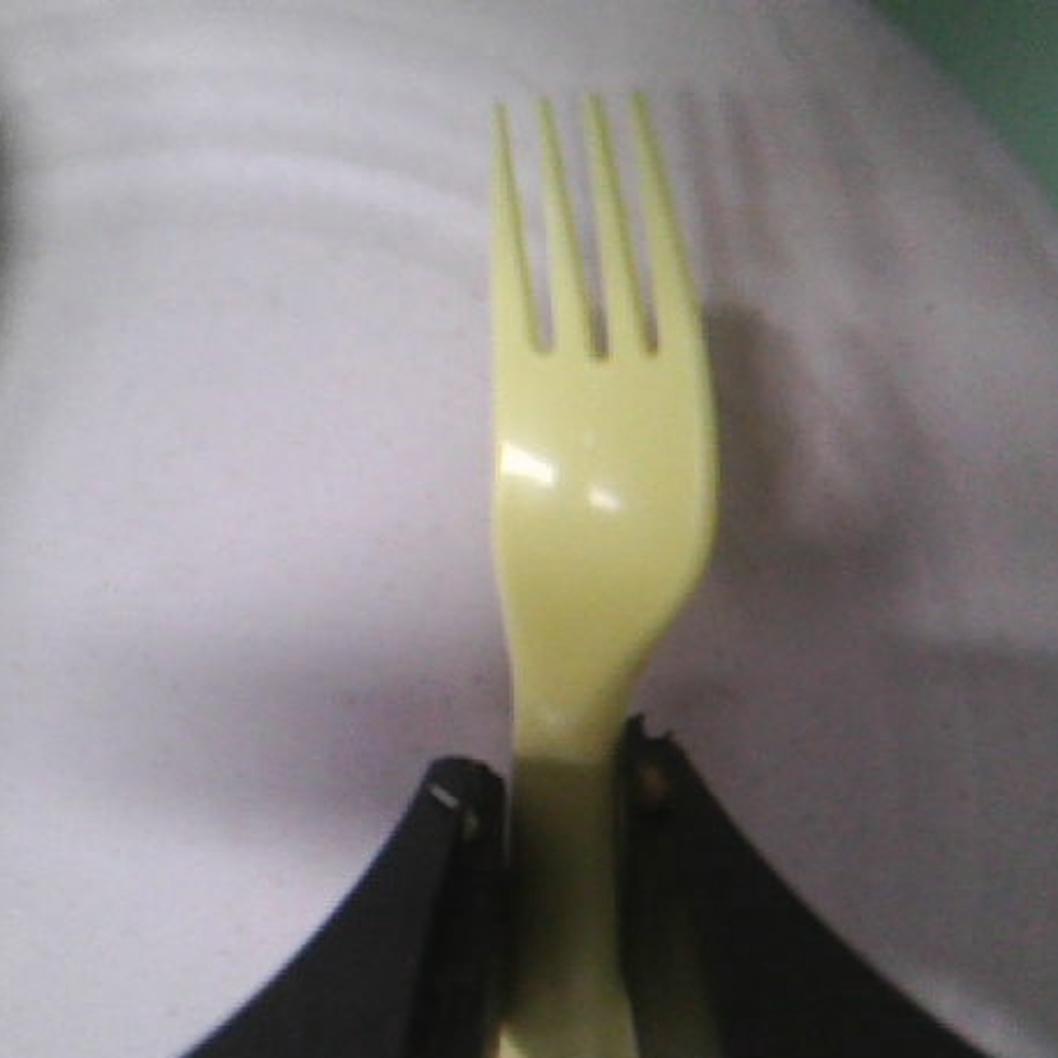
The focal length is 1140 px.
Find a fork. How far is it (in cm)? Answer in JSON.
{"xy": [605, 422], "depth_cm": 11.3}
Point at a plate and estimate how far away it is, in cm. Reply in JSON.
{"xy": [184, 635], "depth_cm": 14.5}
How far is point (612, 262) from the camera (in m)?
0.118
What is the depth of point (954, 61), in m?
0.131
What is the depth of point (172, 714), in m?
0.146
